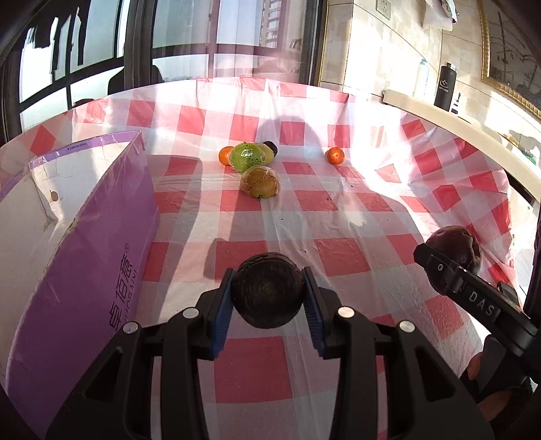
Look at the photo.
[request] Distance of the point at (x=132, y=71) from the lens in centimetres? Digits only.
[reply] 30.7
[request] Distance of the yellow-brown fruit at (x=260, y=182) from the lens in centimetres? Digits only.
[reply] 29.6
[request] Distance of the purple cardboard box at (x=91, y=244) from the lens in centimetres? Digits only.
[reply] 8.6
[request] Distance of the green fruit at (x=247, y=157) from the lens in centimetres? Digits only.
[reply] 32.2
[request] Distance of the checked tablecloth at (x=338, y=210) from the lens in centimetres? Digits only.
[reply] 29.9
